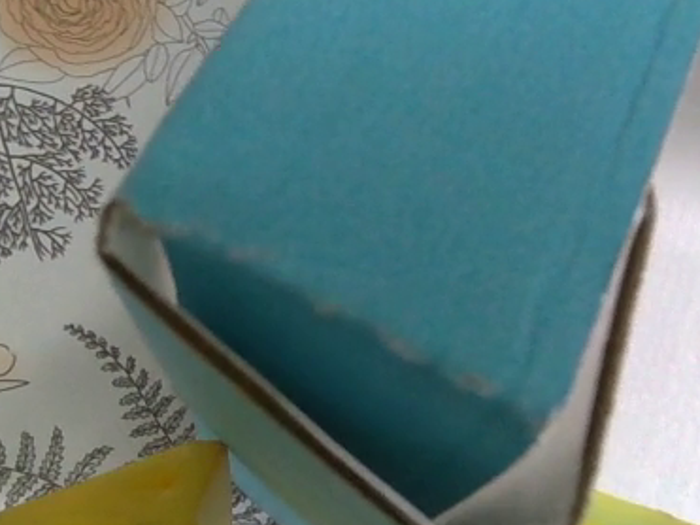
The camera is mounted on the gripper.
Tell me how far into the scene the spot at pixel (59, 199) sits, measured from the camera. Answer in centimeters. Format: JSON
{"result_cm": 16.3}
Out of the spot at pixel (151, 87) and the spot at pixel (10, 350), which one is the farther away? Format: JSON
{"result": "spot at pixel (151, 87)"}
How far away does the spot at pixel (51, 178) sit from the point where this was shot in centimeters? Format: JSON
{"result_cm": 16.4}
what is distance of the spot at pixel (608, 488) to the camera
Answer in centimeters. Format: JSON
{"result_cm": 18.5}
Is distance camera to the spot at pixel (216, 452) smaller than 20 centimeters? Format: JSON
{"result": true}
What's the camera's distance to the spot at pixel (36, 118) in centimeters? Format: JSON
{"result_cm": 16.6}
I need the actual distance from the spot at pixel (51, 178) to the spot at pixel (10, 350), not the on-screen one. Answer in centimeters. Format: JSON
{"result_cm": 4.0}
